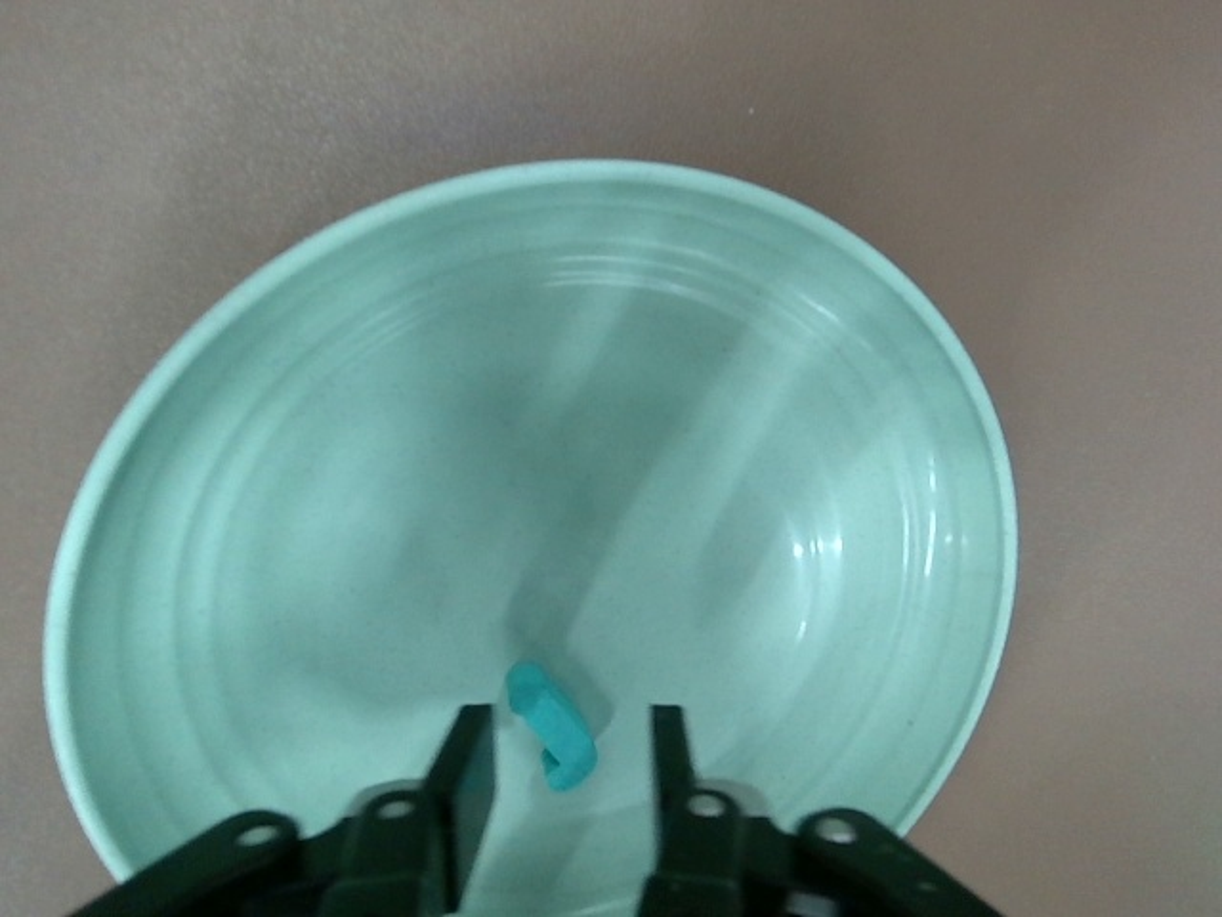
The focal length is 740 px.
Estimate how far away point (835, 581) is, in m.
0.18
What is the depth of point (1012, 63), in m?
0.17
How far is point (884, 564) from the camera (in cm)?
18.0
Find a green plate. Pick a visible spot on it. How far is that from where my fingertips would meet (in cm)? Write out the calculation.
Where the fingertips would meet: pixel (570, 746), depth ≈ 16.4 cm
Green plate: pixel (573, 421), depth ≈ 15.7 cm
Forward = object depth - fingertip depth = 15.7 - 16.4 = -0.7 cm
Right of the fingertips ≈ 0.1 cm
Down from the fingertips ≈ -7.2 cm
Distance = √(forward² + right² + down²) = √((-0.7)² + 0.1² + (-7.2)²) = 7.2 cm
